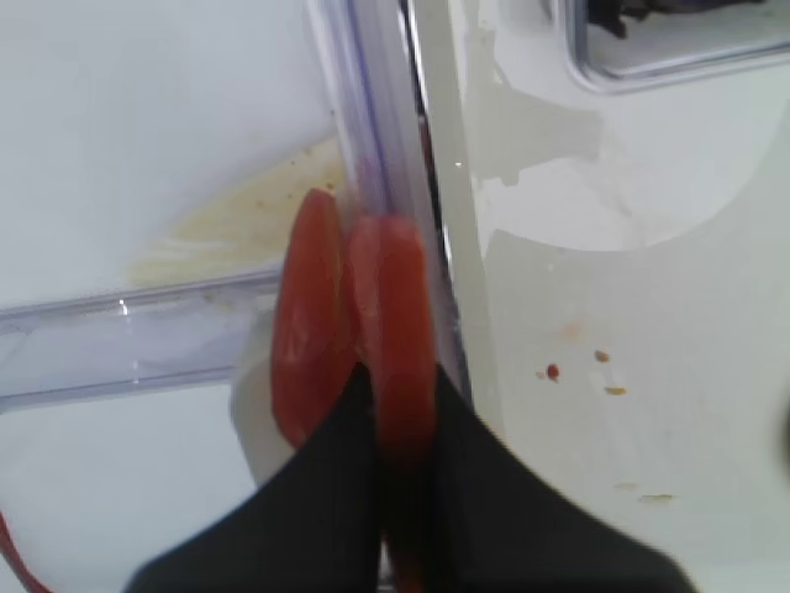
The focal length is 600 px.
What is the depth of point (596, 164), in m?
0.16
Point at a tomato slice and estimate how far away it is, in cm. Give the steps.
Position in the image: (314, 358)
Edges: (275, 318), (347, 318)
Size in the image = 347 - 275 = 72 px
True size ≈ 1.5 cm
Distance from the camera = focal length × true size / size in the image = 600 × 1.5 / 72 = 12.5 cm
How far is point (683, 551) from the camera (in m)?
0.22
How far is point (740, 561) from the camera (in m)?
0.22
